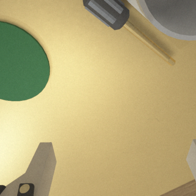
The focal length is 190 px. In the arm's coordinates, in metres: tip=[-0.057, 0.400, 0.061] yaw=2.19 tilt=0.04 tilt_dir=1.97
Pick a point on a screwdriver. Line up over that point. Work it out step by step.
Screwdriver: at (119, 19)
Where the gripper would land: (107, 63)
Gap right in the picture ≈ 0.010 m
Gap up in the picture ≈ 0.058 m
Picture right, in the arm's axes = (cos(yaw), sin(yaw)) = (cos(2.19), sin(2.19)) = (-0.580, 0.814)
Picture up, in the arm's axes = (-sin(yaw), cos(yaw)) = (-0.814, -0.580)
Move = gap right × picture right + gap up × picture up = 0.010 × (-0.580, 0.814) + 0.058 × (-0.814, -0.580) = (-0.053, -0.025) m
Target = tip + move = (-0.057, 0.400) + (-0.053, -0.025) = (-0.110, 0.375) m
Distance to move = √((-0.053)² + (-0.025)²) = 0.059 m
Lined up to begin with (within 0.02 m)? 0.059 ≥ 0.02, so no
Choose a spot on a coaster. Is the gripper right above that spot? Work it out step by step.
Coaster: at (8, 61)
Where the gripper would land: (107, 63)
Gap right in the picture ≈ -0.116 m
Gap up in the picture ≈ 0.010 m
Picture right, in the arm's axes = (cos(yaw), sin(yaw)) = (cos(2.19), sin(2.19)) = (-0.580, 0.814)
Picture up, in the arm's axes = (-sin(yaw), cos(yaw)) = (-0.814, -0.580)
Move = gap right × picture right + gap up × picture up = -0.116 × (-0.580, 0.814) + 0.010 × (-0.814, -0.580) = (0.059, -0.100) m
Target = tip + move = (-0.057, 0.400) + (0.059, -0.100) = (0.002, 0.300) m
Distance to move = √(0.059² + (-0.100)²) = 0.116 m
Lined up (within 0.02 m)? 0.116 ≥ 0.02, so no
